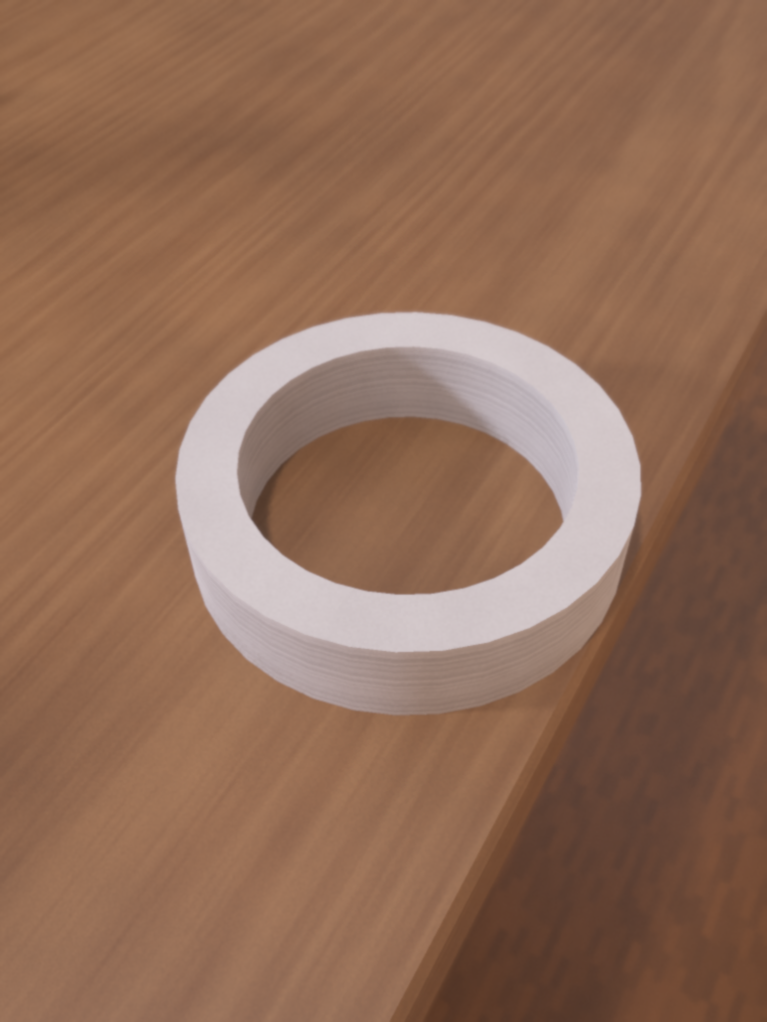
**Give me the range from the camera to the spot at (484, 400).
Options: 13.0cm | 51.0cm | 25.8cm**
25.8cm

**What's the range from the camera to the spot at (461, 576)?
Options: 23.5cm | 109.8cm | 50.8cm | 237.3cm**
23.5cm

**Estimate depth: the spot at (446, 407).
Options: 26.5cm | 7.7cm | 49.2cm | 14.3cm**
26.5cm

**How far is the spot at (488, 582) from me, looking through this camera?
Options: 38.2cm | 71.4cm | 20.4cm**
20.4cm

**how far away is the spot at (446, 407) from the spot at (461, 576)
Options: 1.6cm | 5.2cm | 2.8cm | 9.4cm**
5.2cm

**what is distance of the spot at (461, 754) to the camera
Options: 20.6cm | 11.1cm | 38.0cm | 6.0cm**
20.6cm

